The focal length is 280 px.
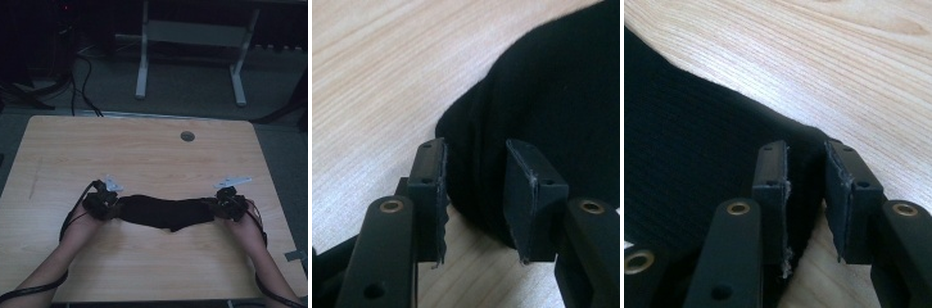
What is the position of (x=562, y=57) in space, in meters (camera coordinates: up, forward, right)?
(0.041, 0.121, 0.041)

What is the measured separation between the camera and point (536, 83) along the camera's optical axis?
112mm

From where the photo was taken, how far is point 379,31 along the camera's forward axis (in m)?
0.147

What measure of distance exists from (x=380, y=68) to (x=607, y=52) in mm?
106

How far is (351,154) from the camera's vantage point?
123 millimetres

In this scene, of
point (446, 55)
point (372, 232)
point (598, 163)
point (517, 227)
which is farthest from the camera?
point (446, 55)

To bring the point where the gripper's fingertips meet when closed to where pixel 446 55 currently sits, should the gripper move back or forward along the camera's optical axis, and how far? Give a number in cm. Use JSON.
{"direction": "forward", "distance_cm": 2.9}

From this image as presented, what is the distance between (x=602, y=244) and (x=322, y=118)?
0.124 metres

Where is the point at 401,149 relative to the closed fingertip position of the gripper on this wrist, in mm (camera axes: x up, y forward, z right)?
(10, 11, -32)

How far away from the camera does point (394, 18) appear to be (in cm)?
15.0

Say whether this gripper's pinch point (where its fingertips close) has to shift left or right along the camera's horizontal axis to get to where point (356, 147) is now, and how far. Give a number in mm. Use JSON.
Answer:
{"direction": "left", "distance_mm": 53}

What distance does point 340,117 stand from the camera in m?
0.129

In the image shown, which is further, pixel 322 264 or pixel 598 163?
pixel 598 163

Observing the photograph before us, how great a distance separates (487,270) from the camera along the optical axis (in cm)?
10.8

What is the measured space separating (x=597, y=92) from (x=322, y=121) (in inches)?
4.83

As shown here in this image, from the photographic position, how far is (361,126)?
0.420 feet

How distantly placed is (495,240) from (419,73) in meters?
0.087

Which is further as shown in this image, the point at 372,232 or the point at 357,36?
the point at 357,36

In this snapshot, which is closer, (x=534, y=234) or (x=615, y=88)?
(x=534, y=234)

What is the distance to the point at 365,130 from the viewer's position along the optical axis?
5.01 inches

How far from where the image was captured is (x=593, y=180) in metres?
0.103

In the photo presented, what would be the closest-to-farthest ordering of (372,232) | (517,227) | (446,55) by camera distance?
(372,232)
(517,227)
(446,55)

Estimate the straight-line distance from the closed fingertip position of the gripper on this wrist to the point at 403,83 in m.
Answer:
0.058

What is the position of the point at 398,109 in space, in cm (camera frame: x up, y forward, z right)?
(2.1, 13.1, -3.2)

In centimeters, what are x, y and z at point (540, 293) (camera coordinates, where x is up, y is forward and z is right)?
(-5.2, 10.6, 2.8)

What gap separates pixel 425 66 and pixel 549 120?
68 millimetres
